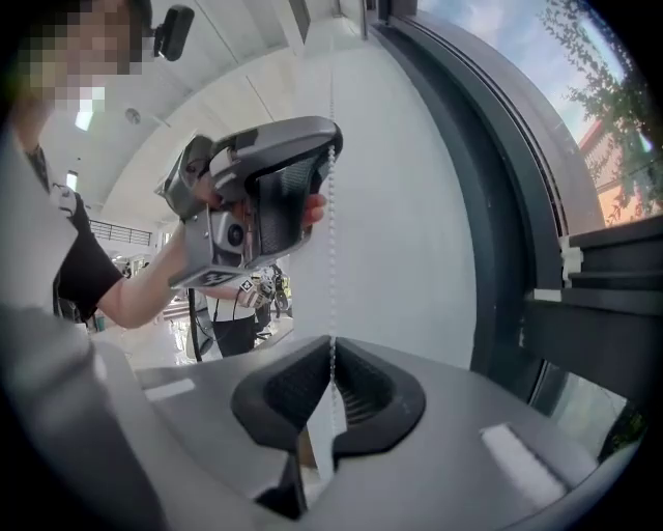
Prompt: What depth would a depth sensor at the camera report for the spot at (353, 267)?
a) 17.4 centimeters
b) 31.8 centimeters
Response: a

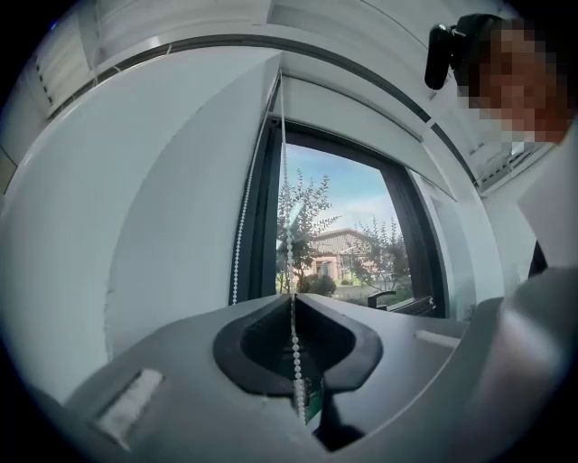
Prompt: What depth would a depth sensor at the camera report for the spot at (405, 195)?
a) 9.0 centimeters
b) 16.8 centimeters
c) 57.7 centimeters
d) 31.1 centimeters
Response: c

